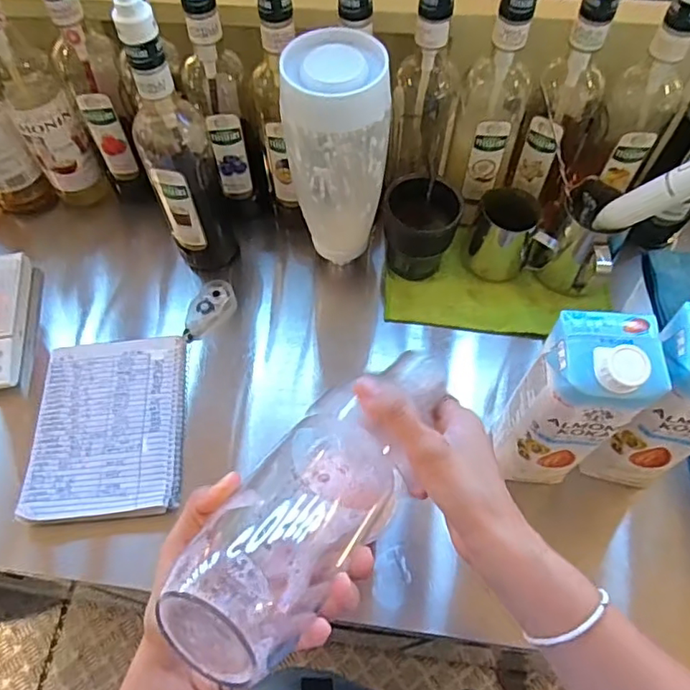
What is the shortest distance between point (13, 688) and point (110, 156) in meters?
1.109

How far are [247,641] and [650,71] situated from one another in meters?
0.621

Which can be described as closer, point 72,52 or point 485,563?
point 485,563

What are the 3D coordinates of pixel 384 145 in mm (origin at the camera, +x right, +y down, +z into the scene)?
(37, -187, 539)

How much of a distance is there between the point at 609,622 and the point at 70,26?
70.1 cm

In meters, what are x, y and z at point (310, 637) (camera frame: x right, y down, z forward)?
(-0.019, 0.159, 0.312)

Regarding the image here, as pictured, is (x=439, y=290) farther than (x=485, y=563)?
Yes

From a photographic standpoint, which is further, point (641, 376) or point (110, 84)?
point (110, 84)

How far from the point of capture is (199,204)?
0.626 m

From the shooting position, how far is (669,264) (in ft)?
2.313

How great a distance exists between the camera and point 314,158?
0.532 metres

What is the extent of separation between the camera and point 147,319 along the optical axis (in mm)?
1094

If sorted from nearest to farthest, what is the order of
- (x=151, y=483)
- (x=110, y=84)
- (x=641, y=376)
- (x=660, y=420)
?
(x=641, y=376), (x=660, y=420), (x=151, y=483), (x=110, y=84)

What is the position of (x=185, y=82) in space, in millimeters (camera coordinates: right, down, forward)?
(-169, -279, 608)

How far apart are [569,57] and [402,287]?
296 millimetres

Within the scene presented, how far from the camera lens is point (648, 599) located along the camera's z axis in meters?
0.731

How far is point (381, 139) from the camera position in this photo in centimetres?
52.9

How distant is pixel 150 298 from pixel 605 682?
96.9cm

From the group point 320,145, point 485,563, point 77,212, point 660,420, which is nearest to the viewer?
point 485,563

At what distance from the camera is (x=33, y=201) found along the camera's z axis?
77.0 centimetres

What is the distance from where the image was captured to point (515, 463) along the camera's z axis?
0.537 metres

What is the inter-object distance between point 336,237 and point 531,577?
0.428 metres

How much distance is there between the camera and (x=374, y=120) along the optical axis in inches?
20.09
